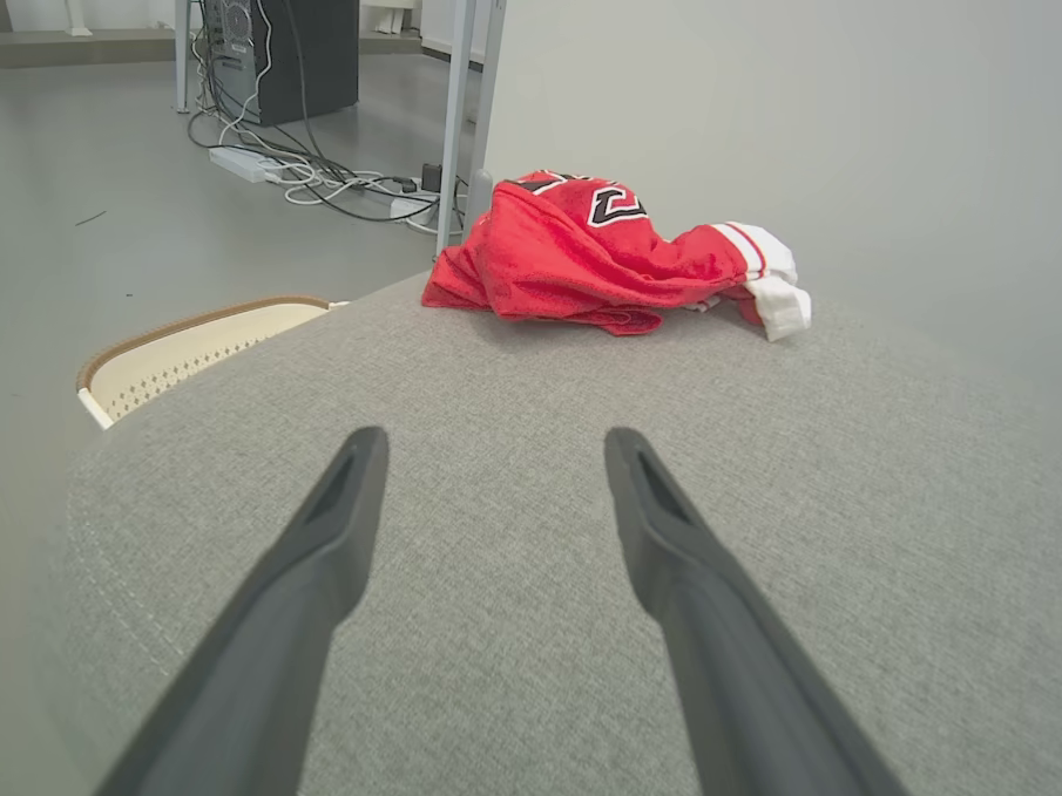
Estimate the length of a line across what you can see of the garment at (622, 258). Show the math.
Real span ≈ 19.9 cm
Endpoints: (468, 236), (795, 283)
Span in pixels = √((795 - 468)² + (283 - 236)²) = 330 px
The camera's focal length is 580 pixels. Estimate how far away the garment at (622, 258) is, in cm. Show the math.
Distance from the camera = focal length × real span / span in pixels = 580 × 19.9 / 330 = 35.0 cm
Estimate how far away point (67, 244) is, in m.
1.125
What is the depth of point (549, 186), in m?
0.347
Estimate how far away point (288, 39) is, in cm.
169.6
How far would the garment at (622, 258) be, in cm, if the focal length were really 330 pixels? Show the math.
Distance from the camera = focal length × real span / span in pixels = 330 × 19.9 / 330 = 19.9 cm
